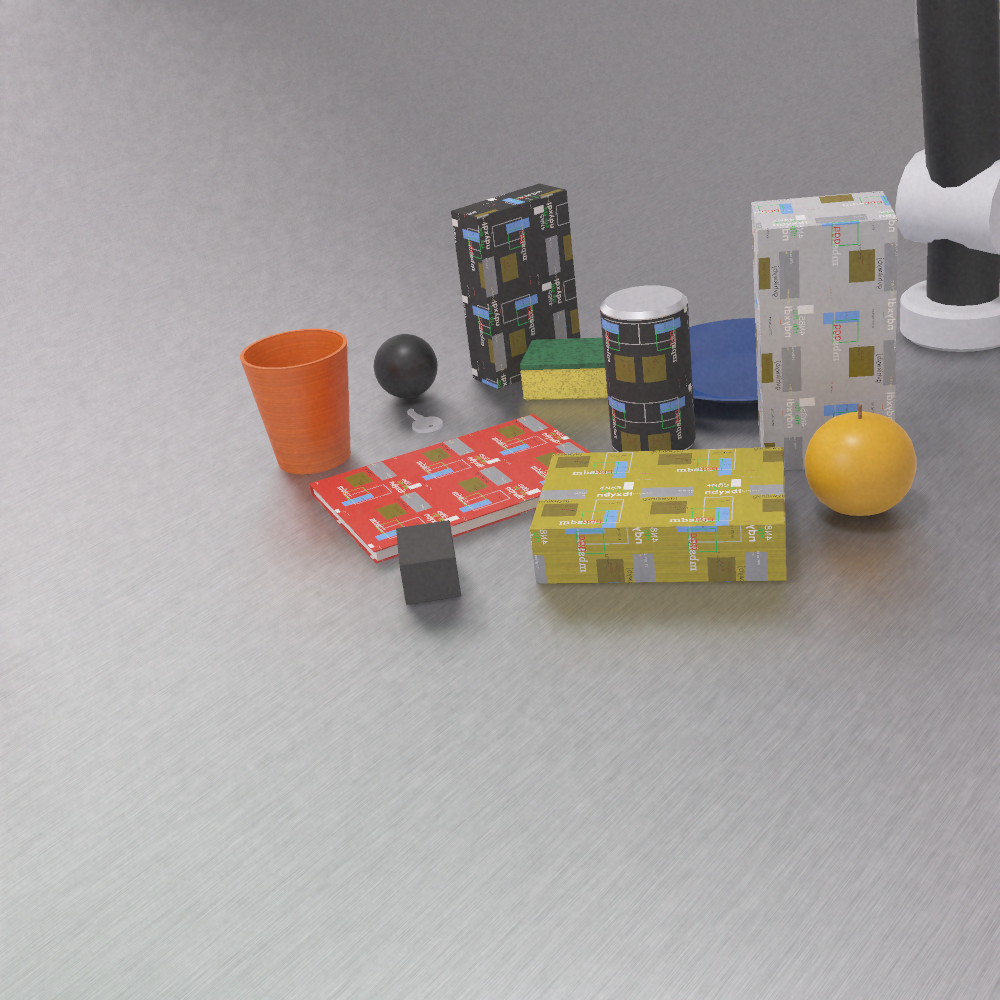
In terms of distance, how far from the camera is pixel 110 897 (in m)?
0.718

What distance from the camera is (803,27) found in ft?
8.685

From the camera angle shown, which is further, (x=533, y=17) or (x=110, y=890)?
(x=533, y=17)

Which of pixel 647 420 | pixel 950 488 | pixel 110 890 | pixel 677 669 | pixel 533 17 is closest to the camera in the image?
pixel 110 890

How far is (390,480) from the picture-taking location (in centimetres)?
109.1

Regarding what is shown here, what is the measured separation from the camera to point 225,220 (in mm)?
1881

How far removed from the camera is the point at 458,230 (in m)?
1.213

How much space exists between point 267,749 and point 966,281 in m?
0.734

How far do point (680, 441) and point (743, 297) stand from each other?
35.7 cm

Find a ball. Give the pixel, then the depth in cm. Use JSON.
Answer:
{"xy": [405, 366], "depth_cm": 122.4}

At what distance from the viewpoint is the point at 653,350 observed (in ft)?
3.431

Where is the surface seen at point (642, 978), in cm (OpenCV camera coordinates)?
(6.4, 21.4, 63.0)

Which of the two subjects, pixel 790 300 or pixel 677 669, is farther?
pixel 790 300

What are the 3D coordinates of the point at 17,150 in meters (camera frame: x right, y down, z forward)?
(-0.842, -0.610, 2.464)

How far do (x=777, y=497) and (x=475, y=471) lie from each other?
0.850 feet

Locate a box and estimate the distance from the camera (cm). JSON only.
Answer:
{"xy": [823, 313], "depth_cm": 99.2}

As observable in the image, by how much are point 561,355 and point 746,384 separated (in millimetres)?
159

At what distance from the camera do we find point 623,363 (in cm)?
105.8

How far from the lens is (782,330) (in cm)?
100.0
